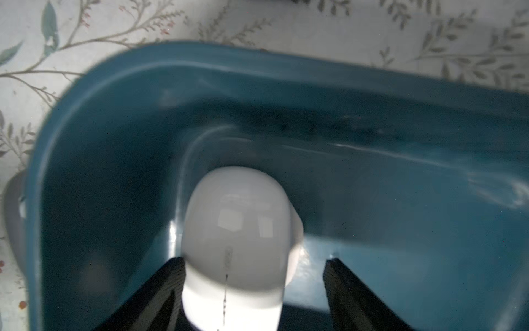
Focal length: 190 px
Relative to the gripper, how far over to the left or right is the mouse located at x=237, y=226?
It's 1.0cm to the left.

